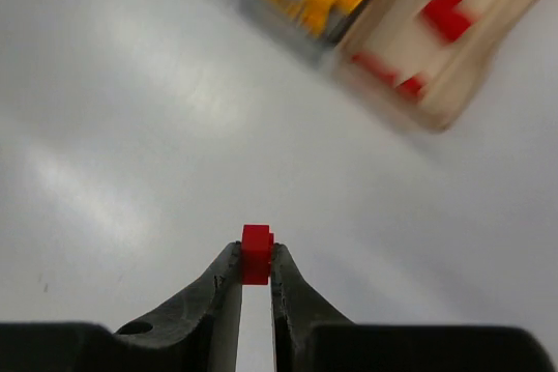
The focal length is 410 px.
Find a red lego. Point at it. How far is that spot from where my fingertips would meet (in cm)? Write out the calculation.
Where the fingertips would meet: at (256, 252), depth ≈ 14.9 cm
Red lego: at (257, 252), depth ≈ 14.3 cm
Ahead = object depth - fingertip depth = 14.3 - 14.9 = -0.6 cm
Right of the fingertips ≈ 0.0 cm
Down from the fingertips ≈ -0.1 cm
Total distance = √(ahead² + right² + down²) = √((-0.6)² + 0.0² + (-0.1)²) = 0.6 cm
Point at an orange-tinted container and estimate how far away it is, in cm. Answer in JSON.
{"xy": [480, 59], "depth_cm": 27.3}
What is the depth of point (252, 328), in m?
0.309
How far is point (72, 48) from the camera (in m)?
0.283
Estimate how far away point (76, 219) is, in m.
0.300
